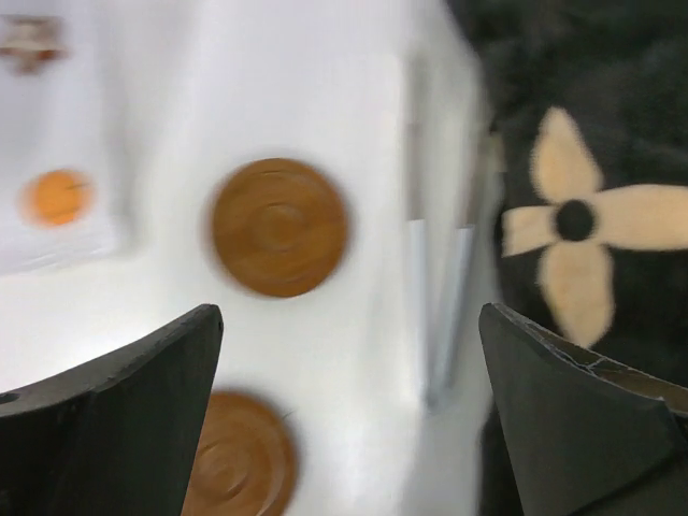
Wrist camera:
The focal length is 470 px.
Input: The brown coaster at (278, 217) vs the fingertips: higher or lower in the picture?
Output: Higher
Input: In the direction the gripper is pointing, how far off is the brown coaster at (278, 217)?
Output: 6.8 inches
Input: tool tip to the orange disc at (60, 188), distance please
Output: 11.8 inches
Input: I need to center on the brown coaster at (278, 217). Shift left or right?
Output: Left
